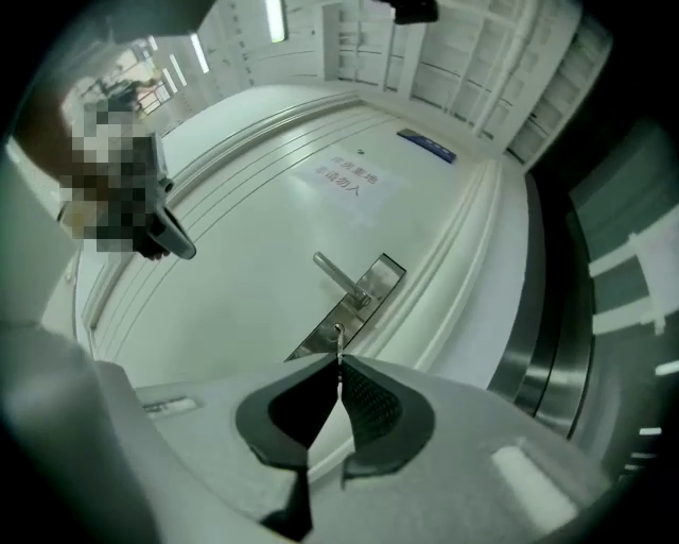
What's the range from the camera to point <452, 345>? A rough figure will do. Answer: 25cm
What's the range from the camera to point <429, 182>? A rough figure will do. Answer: 46cm
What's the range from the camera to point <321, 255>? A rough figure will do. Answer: 29cm
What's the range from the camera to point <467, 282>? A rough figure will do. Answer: 29cm
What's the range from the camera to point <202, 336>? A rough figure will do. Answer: 29cm
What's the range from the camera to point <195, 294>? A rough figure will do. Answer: 33cm
